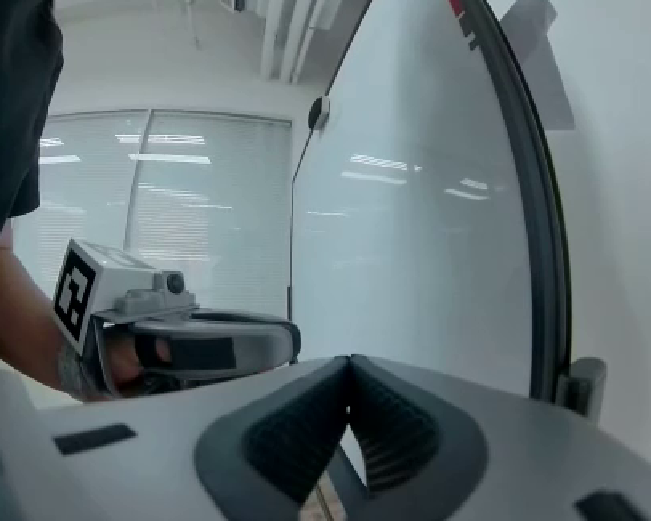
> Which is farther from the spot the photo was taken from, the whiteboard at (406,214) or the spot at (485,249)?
The whiteboard at (406,214)
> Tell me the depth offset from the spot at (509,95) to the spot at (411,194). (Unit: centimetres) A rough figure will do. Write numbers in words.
Thirteen centimetres
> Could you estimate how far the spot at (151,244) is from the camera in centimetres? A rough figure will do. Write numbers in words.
One hundred thirty-two centimetres
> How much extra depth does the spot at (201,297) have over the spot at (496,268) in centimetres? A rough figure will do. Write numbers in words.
One hundred twenty-five centimetres
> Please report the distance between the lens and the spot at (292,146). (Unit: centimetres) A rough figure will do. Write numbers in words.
One hundred fifty-eight centimetres
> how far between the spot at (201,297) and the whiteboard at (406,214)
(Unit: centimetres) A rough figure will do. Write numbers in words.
One hundred forty-four centimetres
